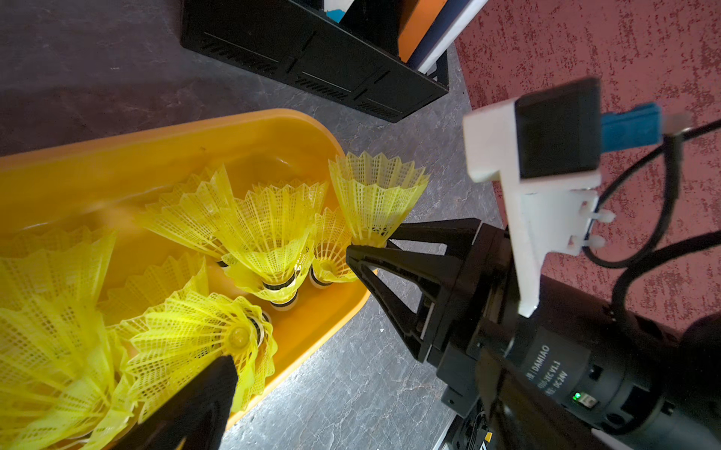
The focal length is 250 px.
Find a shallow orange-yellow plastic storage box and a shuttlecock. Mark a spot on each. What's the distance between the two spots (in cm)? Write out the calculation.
Shallow orange-yellow plastic storage box: at (88, 183), depth ≈ 14.5 cm
Shuttlecock: at (379, 186), depth ≈ 15.2 cm
Gap in the image plane ≈ 16.7 cm
Depth gap = 15.2 − 14.5 = 0.7 cm
Straight-line distance = √(gap in the image plane² + depth gap²) = √(16.7² + 0.7²) = 16.7 cm
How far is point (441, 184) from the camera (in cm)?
42.0
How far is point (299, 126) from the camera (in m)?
0.204
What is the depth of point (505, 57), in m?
0.494
